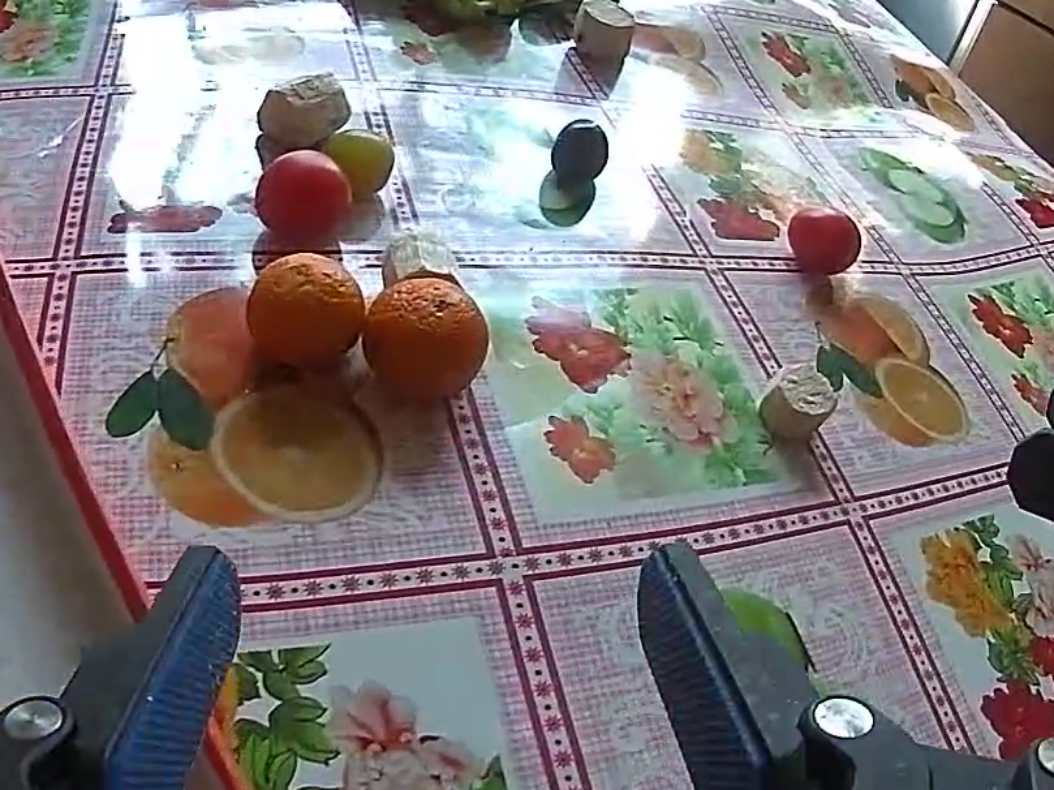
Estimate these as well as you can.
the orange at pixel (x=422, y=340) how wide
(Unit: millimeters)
36 millimeters
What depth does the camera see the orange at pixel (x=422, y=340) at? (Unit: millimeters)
222 millimeters
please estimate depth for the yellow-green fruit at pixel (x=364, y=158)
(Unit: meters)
0.291 meters
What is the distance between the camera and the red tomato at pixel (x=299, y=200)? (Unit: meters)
0.265 meters
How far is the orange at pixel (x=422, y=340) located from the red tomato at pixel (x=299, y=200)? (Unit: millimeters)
77 millimeters
